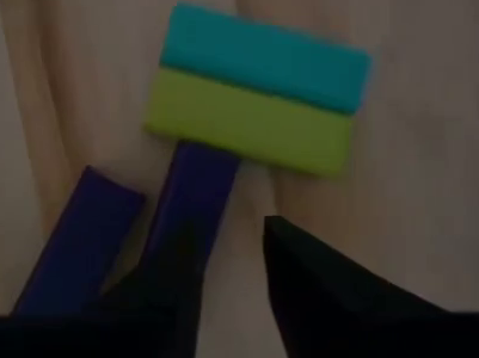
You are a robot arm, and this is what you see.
**How far apart are the jaw tips and the purple block seen at (195,192)?
A) 0.03 m B) 0.05 m**
A

